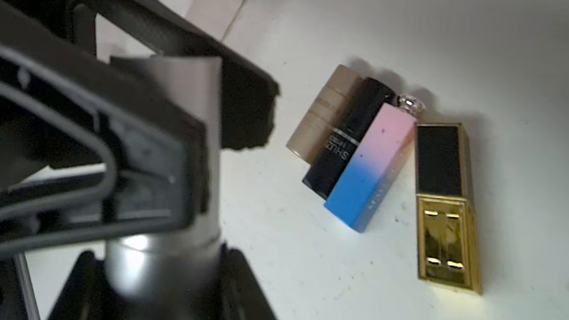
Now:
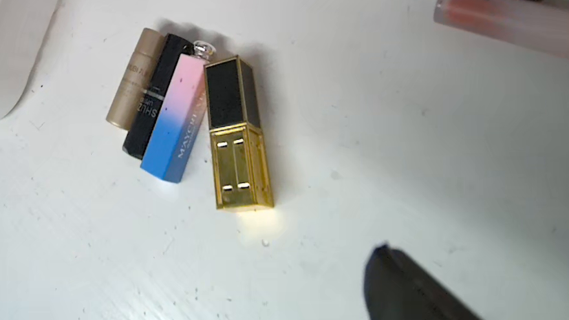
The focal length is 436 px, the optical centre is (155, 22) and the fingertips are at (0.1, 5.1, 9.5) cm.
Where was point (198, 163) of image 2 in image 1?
[387, 219]
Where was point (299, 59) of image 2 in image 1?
[527, 142]
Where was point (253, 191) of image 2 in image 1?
[465, 274]
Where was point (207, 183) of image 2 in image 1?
[403, 247]
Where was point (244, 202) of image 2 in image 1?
[448, 280]
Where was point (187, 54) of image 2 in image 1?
[391, 104]
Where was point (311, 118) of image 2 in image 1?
[539, 211]
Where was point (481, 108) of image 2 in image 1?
out of view
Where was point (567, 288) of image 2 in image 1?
out of view
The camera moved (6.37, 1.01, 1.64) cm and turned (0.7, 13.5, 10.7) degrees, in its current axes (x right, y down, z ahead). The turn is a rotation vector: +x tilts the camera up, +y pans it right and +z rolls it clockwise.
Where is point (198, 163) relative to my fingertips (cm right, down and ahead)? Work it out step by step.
Same point in image 1: (387, 219)
Lens distortion: small
Corrected for the turn = (387, 219) rotated by (-0.7, -13.5, -10.7) degrees = (298, 173)
Parallax in x = 298 - 198 = 100 px
Pixels from centre = 298 - 155 = 143 px
Depth = (focal length × move right - pixels from centre × move ahead) / parallax = (436 × 6.37 - 143 × 1.64) / 100 = (2777.32 - 234.52) / 100 = 2542.8 / 100 = 25.4 cm
Right of the camera ≈ 2.5 cm
Down from the camera ≈ 7.6 cm
From the fingertips = (right, down, depth) - fingertips = (2.5, 7.6, 25.4) - (0.1, 5.1, 9.5) = (2.4, 2.5, 15.9) cm
Would the fingertips close on that exact spot? no
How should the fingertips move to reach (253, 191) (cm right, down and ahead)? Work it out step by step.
Same point in image 1: (465, 274)
Lens distortion: small
Corrected for the turn = (465, 274) rotated by (-0.7, -13.5, -10.7) degrees = (367, 202)
Parallax in x = 367 - 253 = 114 px
Pixels from centre = 367 - 155 = 212 px
Depth = (focal length × move right - pixels from centre × move ahead) / parallax = (436 × 6.37 - 212 × 1.64) / 114 = (2777.32 - 347.68) / 114 = 2429.64 / 114 = 21.3 cm
Right of the camera ≈ 4.8 cm
Down from the camera ≈ 7.7 cm
From the fingertips = (right, down, depth) - fingertips = (4.8, 7.7, 21.3) - (0.1, 5.1, 9.5) = (4.7, 2.6, 11.8) cm
Would the fingertips close on that exact spot? no
